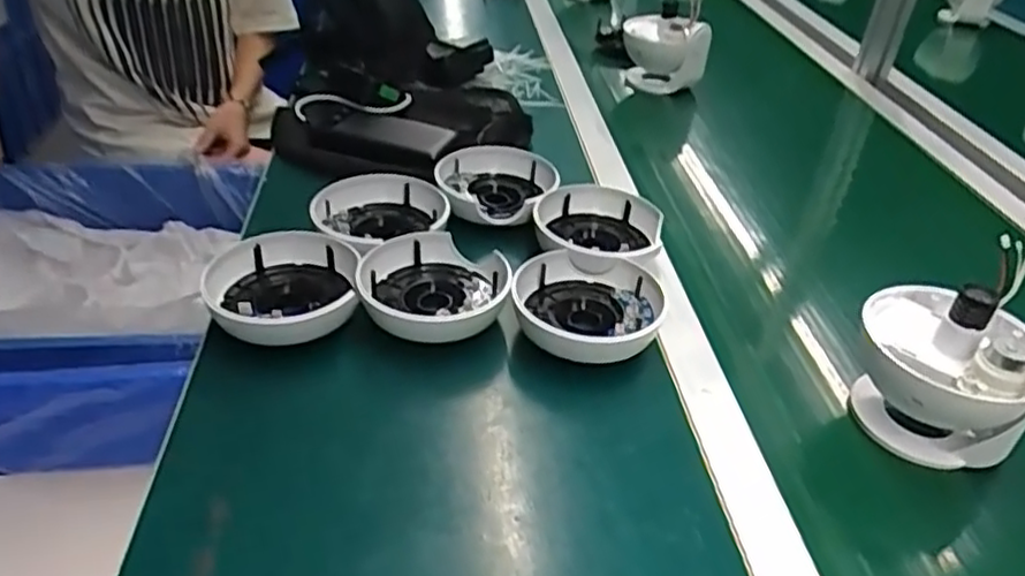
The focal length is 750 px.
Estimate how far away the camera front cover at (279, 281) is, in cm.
58.3
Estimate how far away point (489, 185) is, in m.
0.729
